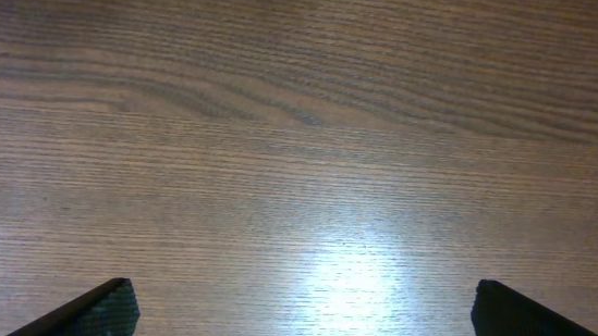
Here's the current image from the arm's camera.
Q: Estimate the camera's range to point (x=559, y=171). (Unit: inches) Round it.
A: Somewhere near 8 in.
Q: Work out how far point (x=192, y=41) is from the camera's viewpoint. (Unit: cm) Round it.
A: Its depth is about 17 cm.
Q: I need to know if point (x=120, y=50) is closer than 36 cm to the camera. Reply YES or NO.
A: YES
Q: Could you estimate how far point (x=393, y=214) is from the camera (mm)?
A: Looks like 208 mm.
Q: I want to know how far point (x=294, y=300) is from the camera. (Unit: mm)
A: Roughly 215 mm from the viewpoint.
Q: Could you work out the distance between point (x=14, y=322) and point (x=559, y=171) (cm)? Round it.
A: They're about 33 cm apart.
